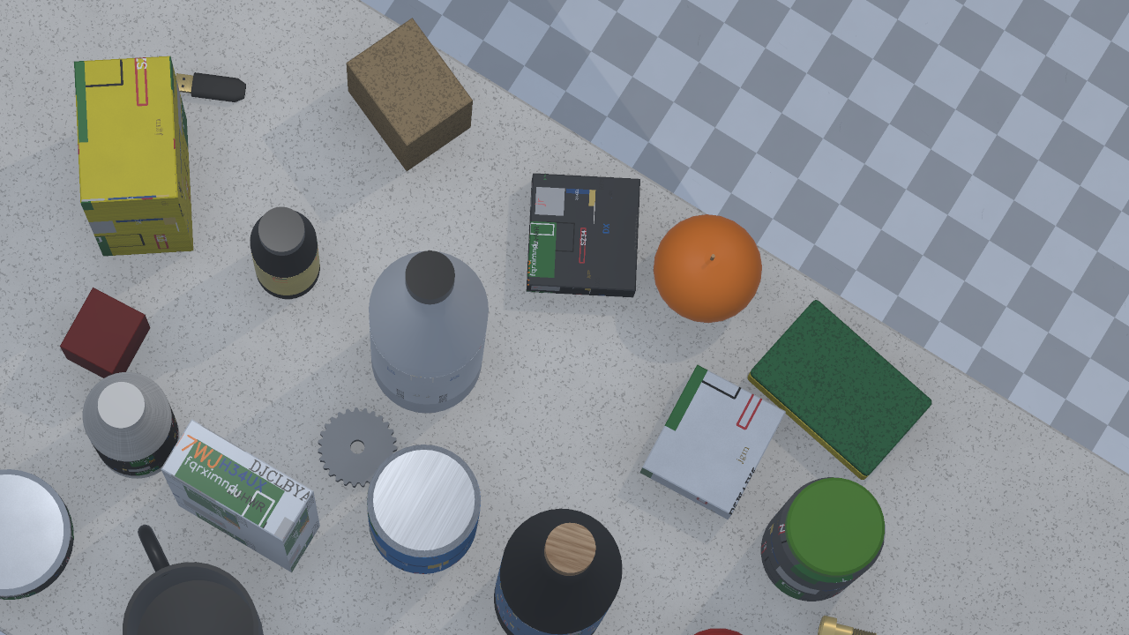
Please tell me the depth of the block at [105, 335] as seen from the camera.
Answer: 7.7 feet
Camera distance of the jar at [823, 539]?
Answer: 7.4 feet
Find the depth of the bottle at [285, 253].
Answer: 7.5 feet
